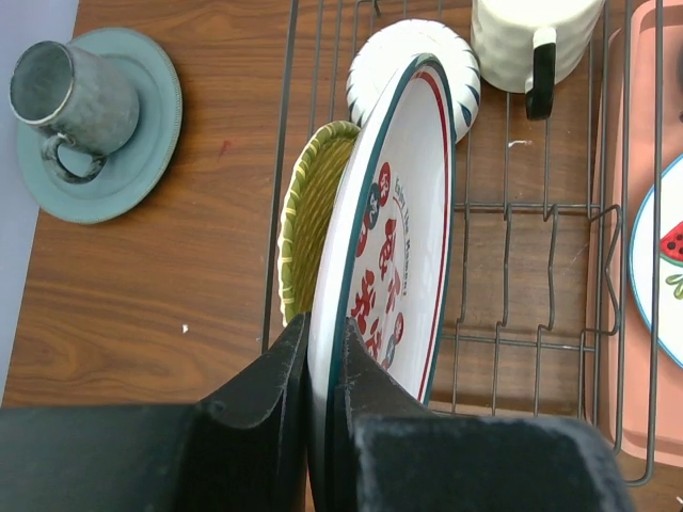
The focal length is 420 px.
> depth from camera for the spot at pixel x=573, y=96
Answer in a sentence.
The spot at pixel x=573, y=96 has a depth from the camera of 34.7 cm.
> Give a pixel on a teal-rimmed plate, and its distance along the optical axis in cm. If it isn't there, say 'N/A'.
x=400, y=213, 20.5 cm
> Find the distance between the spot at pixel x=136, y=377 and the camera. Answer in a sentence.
The spot at pixel x=136, y=377 appears at a camera distance of 42.9 cm.
